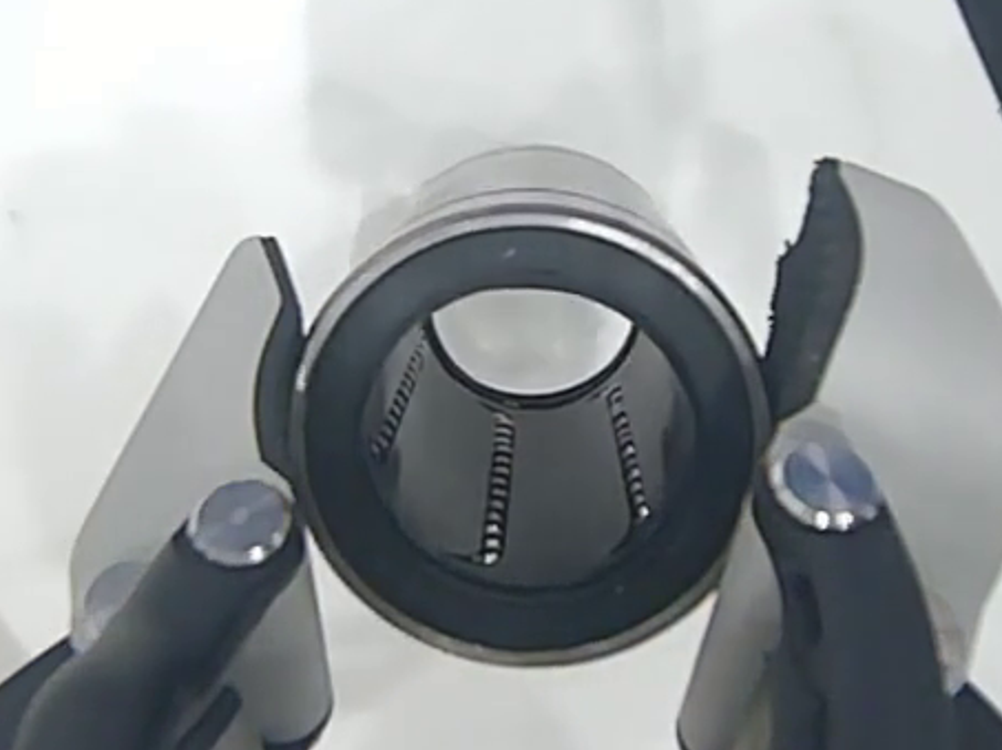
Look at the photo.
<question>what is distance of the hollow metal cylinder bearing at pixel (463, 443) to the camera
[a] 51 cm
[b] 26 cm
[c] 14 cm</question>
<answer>c</answer>
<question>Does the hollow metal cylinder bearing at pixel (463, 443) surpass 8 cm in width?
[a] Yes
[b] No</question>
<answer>b</answer>
